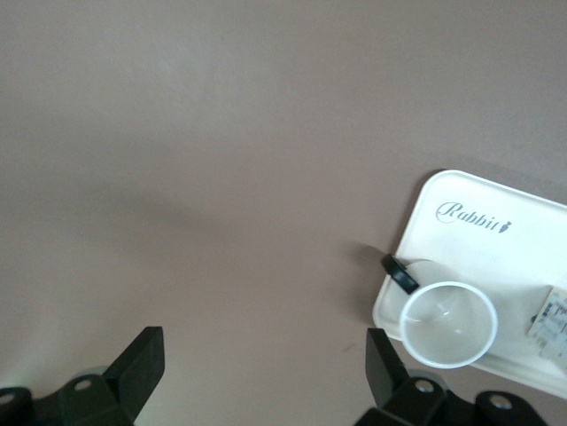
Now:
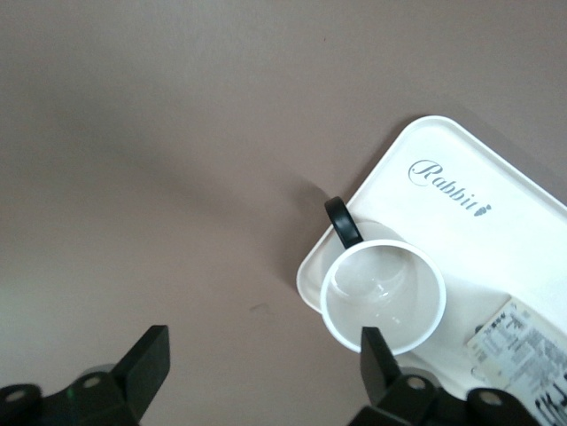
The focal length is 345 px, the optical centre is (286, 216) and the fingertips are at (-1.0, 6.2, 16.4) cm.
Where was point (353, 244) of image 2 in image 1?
[412, 290]
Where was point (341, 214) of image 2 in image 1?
[396, 269]
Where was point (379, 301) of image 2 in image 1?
[443, 319]
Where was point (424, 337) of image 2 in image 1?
[492, 338]
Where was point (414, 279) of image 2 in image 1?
[465, 296]
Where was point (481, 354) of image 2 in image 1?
[542, 341]
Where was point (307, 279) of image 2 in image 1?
[382, 316]
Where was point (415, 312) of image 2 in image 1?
[475, 322]
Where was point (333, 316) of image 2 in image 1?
[411, 341]
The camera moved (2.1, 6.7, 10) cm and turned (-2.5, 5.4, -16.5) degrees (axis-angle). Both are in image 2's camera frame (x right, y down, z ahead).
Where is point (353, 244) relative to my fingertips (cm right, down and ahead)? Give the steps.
Match in image 1: (412, 290)
Lens distortion: small
With the camera's turn undone = (412, 290) rotated by (2.5, -5.4, 16.5) degrees = (353, 300)
Shift in y = 300 − 244 = 56 px
Pixels from centre = 300 − 216 = 84 px
Depth = (focal length × move down − pixels from centre × move ahead) / shift = (345 × 6.7 − 84 × 10) / 56 = (2311.5 − 840) / 56 = 1471.5 / 56 = 26.3 cm
Right of the camera = (x − centre x) × depth / focal length = (353 − 286) × 26.3 / 345 = 5.1 cm
Down from the camera = (y − centre y) × depth / focal length = (244 − 216) × 26.3 / 345 = 2.1 cm
From the fingertips = (right, down, depth) − fingertips = (5.1, 2.1, 26.3) − (-1.0, 6.2, 16.4) = (6.1, -4.1, 9.9) cm
Between the fingers? no
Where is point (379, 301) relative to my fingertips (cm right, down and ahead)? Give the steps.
Match in image 1: (443, 319)
Lens distortion: small
With the camera's turn undone = (443, 319) rotated by (2.5, -5.4, 16.5) degrees = (372, 334)
Shift in y = 334 − 301 = 33 px
Pixels from centre = 334 − 216 = 118 px
Depth = (focal length × move down − pixels from centre × move ahead) / shift = (345 × 6.7 − 118 × 10) / 33 = (2311.5 − 1180) / 33 = 1131.5 / 33 = 34.3 cm
Right of the camera = (x − centre x) × depth / focal length = (379 − 286) × 34.3 / 345 = 9.2 cm
Down from the camera = (y − centre y) × depth / focal length = (301 − 216) × 34.3 / 345 = 8.5 cm
From the fingertips = (right, down, depth) − fingertips = (9.2, 8.5, 34.3) − (-1.0, 6.2, 16.4) = (10.2, 2.3, 17.9) cm
Between the fingers? no
